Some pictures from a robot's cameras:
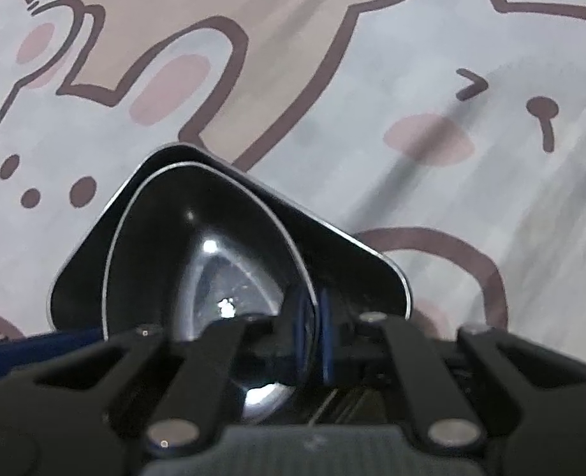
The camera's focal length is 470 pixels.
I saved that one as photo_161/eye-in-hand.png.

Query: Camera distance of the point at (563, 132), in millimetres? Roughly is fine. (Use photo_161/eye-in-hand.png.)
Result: 225 millimeters.
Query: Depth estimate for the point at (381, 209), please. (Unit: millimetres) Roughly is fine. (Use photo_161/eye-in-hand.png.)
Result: 232 millimeters.
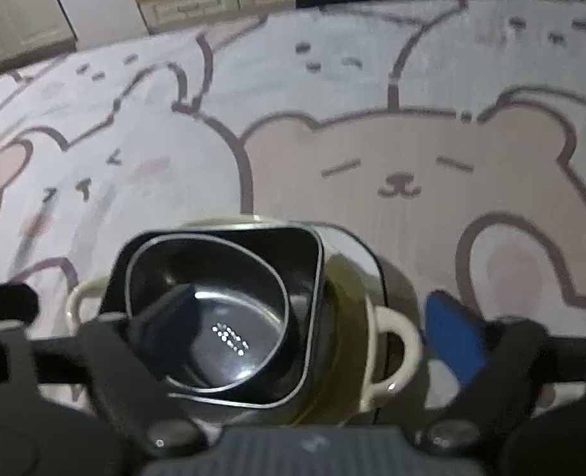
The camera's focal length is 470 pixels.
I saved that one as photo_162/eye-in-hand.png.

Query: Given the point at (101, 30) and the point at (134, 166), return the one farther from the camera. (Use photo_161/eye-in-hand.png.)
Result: The point at (101, 30).
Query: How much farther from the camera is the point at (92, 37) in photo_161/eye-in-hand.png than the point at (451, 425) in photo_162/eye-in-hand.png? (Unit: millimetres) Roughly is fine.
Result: 280 millimeters.
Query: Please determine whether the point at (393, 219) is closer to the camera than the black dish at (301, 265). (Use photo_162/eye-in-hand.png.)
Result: No.
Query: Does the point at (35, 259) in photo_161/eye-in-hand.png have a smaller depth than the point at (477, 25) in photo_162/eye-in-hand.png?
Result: Yes.
